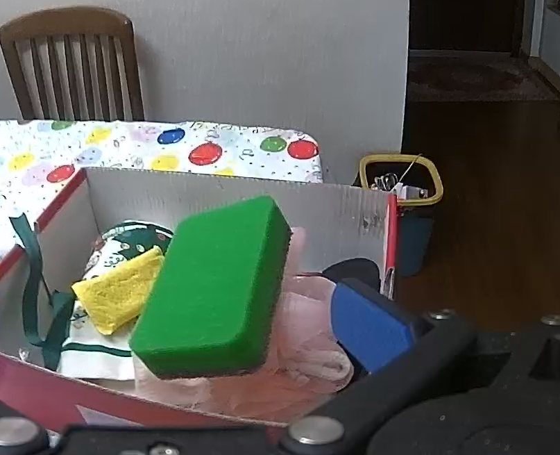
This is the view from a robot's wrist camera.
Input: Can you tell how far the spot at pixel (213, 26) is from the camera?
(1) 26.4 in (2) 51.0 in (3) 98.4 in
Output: 2
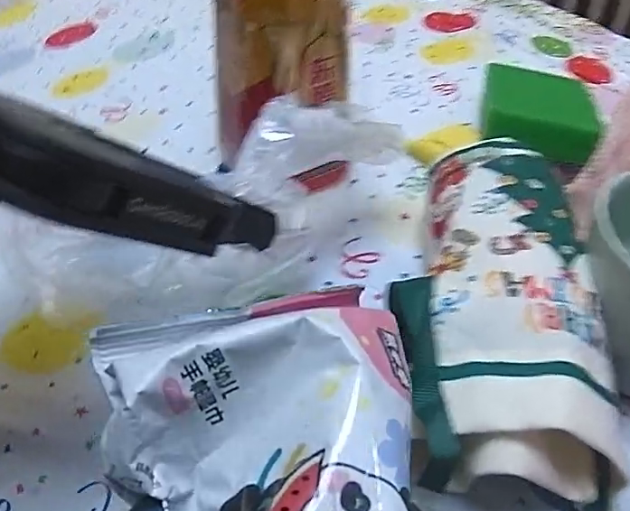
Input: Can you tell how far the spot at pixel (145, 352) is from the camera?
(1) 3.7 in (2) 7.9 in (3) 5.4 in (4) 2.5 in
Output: 3
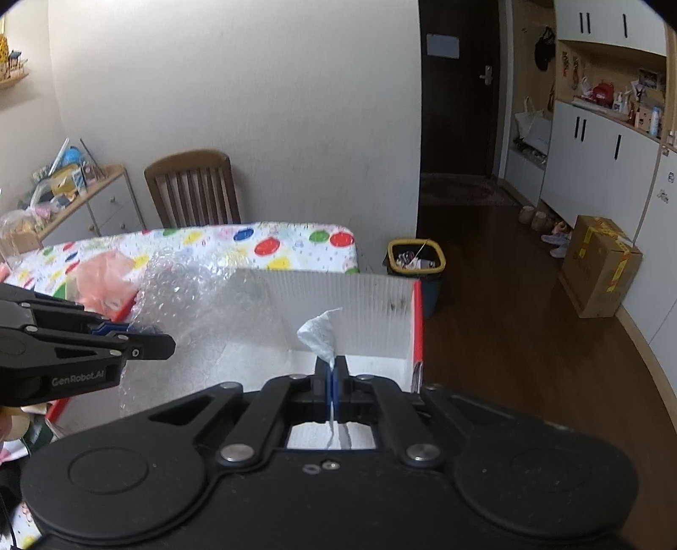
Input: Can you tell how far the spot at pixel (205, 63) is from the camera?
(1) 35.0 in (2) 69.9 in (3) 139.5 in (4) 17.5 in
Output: 1
